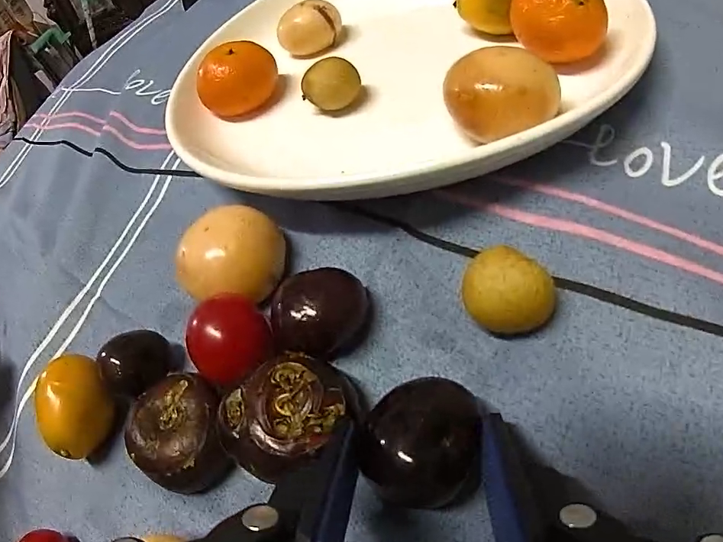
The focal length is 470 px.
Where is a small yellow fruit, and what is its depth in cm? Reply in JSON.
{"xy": [508, 289], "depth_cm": 13.1}
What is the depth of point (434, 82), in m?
0.210
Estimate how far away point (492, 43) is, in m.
0.219
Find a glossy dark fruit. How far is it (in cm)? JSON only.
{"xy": [420, 442], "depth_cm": 11.1}
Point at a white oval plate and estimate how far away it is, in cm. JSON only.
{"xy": [626, 64], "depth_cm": 16.0}
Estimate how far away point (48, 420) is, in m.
0.137
